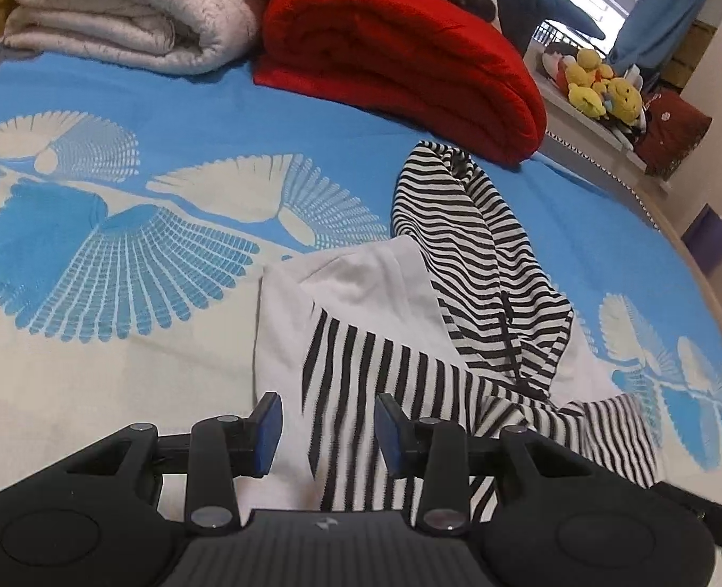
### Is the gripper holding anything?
No, its jaws are open and empty.

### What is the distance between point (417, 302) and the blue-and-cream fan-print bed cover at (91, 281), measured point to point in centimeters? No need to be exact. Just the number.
29

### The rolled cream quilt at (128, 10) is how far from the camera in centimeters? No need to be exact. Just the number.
47

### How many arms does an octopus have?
An octopus has eight arms.

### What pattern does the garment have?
It has black and white stripes.

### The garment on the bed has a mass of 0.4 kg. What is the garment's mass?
0.4 kg

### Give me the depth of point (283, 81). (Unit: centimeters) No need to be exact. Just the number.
62

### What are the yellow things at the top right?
Soft toys

